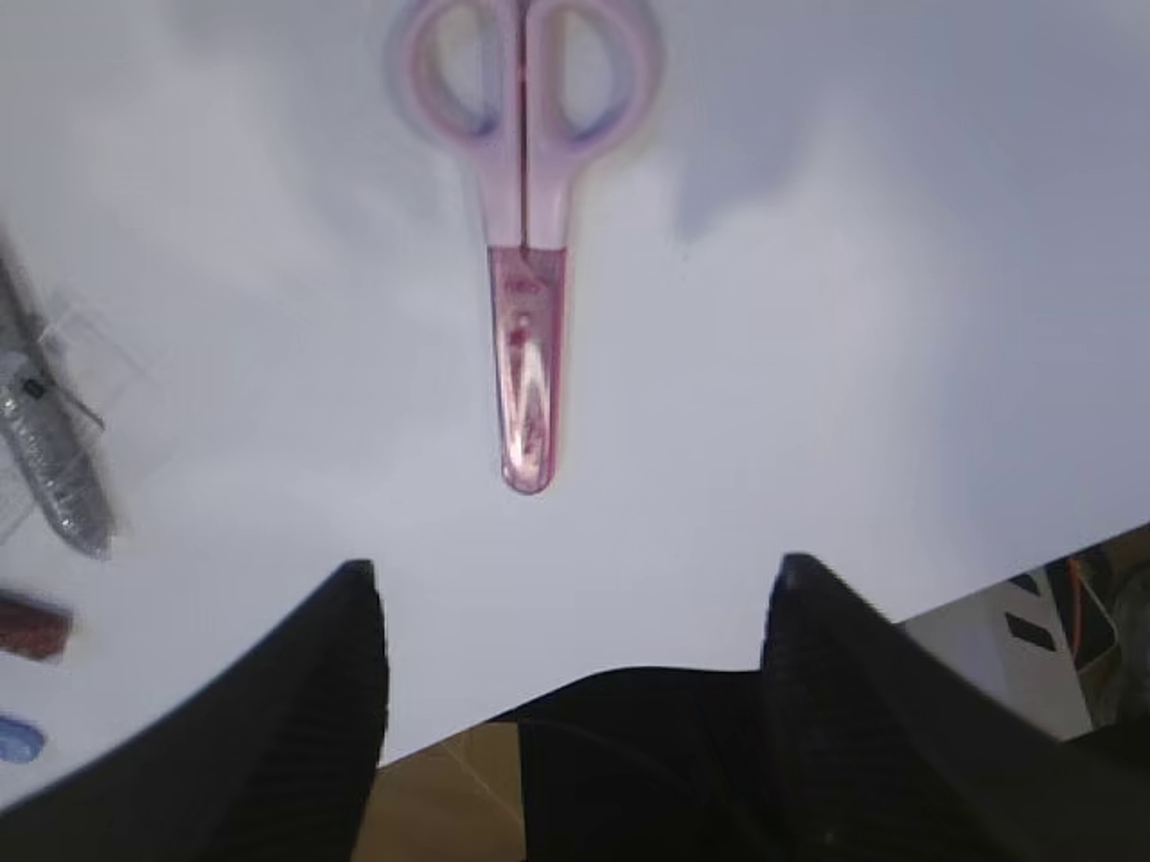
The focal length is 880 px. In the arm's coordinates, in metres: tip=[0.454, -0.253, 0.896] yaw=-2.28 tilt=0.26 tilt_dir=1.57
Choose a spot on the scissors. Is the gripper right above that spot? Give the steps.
Scissors: pixel (521, 144)
Spot straight below the gripper: (649, 261)
Error right in the picture: about -0.029 m
Error up in the picture: about 0.026 m
Picture right, in the arm's axes = (cos(yaw), sin(yaw)) = (cos(-2.28), sin(-2.28)) = (-0.651, -0.759)
Picture up, in the arm's axes = (-sin(yaw), cos(yaw)) = (0.759, -0.651)
Move = error right * picture right + error up * picture up = -0.029 * (-0.651, -0.759) + 0.026 * (0.759, -0.651) = (0.039, 0.005) m
Goal = tip + move = (0.454, -0.253) + (0.039, 0.005) = (0.493, -0.248) m
Length of the move = sqrt(0.039^2 + 0.005^2) = 0.039 m
Lined up (within 0.02 m)? 0.039 >= 0.02, so no
